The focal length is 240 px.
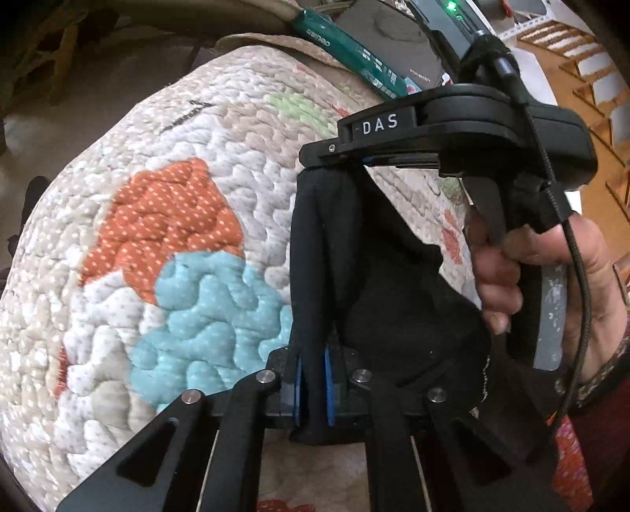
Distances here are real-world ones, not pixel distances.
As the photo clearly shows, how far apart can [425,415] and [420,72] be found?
840mm

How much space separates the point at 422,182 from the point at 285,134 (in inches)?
14.98

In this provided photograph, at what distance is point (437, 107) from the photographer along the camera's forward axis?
0.066m

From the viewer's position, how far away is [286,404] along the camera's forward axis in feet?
0.227

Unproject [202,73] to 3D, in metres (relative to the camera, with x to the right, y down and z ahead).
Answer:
(-0.130, -0.224, 0.196)

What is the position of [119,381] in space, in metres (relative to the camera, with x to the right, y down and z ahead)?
(-0.080, 0.049, 0.068)

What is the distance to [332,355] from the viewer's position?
0.311ft

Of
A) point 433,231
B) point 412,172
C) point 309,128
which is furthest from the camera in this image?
point 412,172

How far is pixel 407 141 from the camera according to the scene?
3.26 inches

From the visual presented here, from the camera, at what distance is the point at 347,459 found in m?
0.115

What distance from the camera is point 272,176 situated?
17.3 cm

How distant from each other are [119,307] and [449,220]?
59.4 cm

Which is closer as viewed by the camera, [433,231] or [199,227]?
[199,227]

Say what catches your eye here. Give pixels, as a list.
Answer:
- pants (377,284)

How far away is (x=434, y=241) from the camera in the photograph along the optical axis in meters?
0.395

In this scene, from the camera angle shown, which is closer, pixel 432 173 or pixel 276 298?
pixel 276 298

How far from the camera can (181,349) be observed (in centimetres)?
9.2

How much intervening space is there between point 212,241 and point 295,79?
30.9cm
